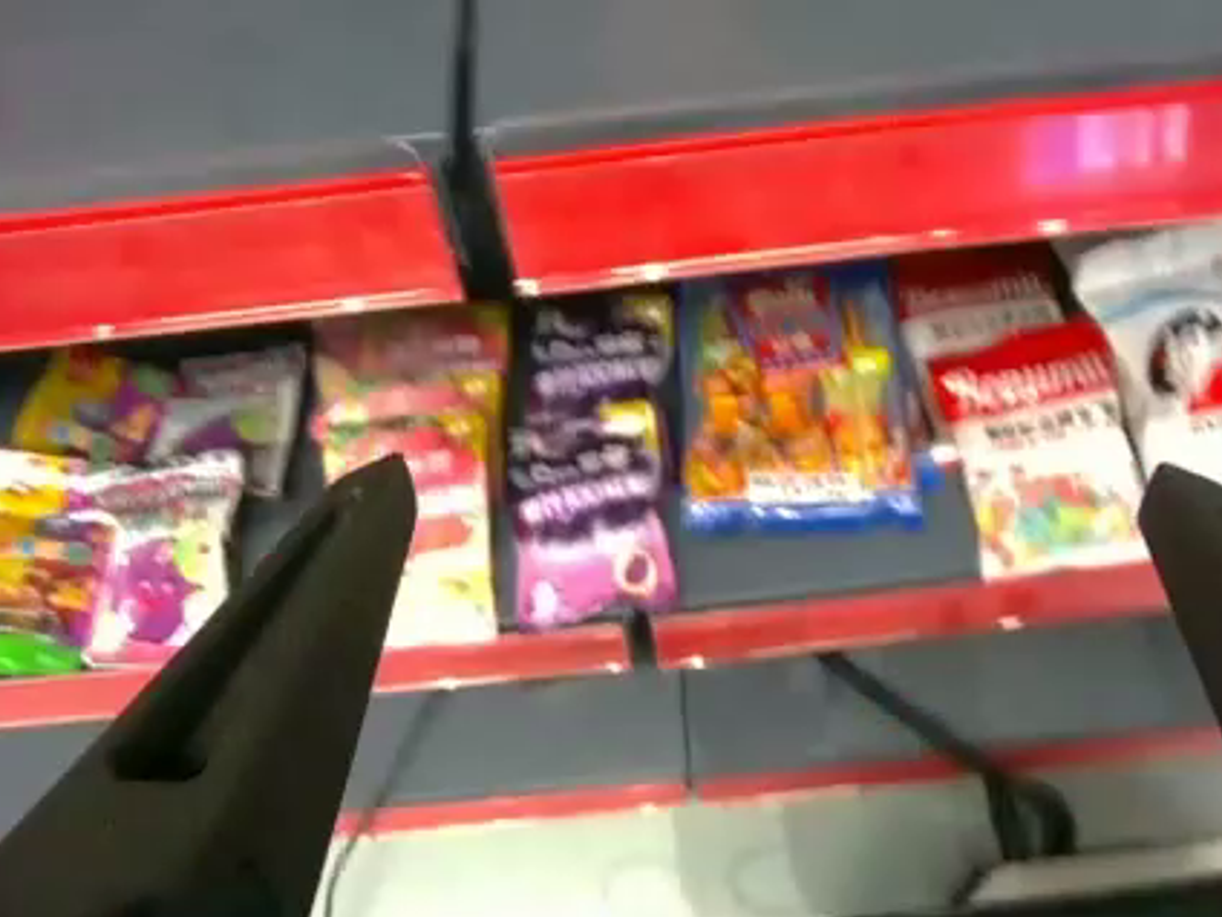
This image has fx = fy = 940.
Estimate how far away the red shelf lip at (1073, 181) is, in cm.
26.9
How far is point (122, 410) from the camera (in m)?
0.71
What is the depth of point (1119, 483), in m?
0.63
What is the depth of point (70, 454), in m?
0.70
